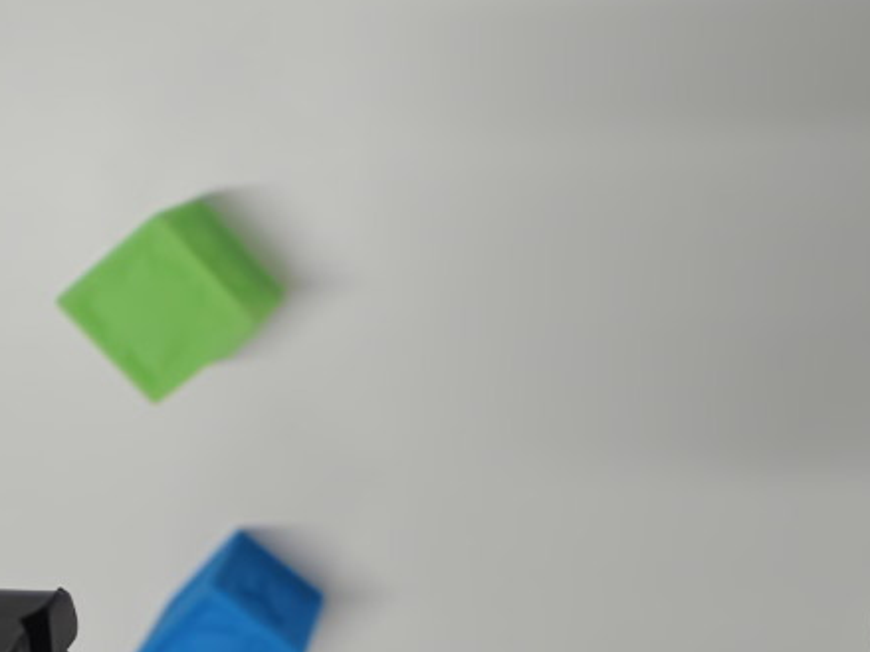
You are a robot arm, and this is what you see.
Of the two sideways gaps around the green cube at pixel (179, 294), is the gap to the left border the larger one?
No.

Viewed in portrait after a clockwise quarter-turn, does the green cube at pixel (179, 294) lie toward the top or bottom?
Top.

If the image is split into two equal columns numbered 0 and 1 from the left, which holds the blue cube at pixel (228, 641), column 0 or column 1?
Column 0.

